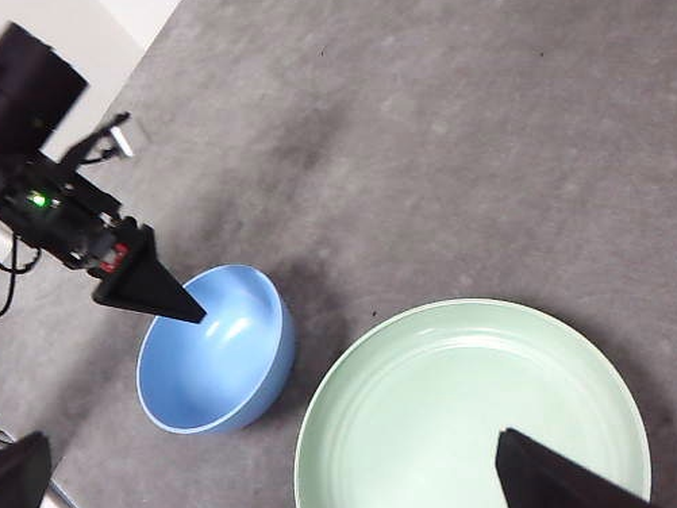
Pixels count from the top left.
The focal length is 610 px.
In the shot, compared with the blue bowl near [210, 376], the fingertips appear lower.
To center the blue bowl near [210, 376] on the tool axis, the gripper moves 5.2 centimetres to the left and 16.3 centimetres down.
